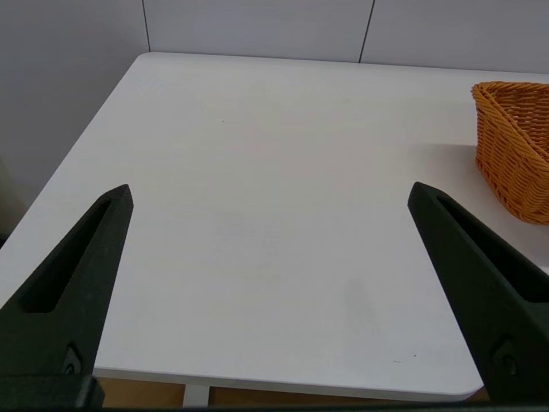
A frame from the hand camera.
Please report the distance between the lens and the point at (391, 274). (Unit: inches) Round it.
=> 14
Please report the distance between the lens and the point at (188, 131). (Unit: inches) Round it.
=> 19
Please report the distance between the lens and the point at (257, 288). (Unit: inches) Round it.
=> 13
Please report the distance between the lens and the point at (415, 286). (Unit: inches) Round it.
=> 13
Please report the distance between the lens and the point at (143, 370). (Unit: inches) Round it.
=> 10
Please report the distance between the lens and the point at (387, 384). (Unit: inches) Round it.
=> 11
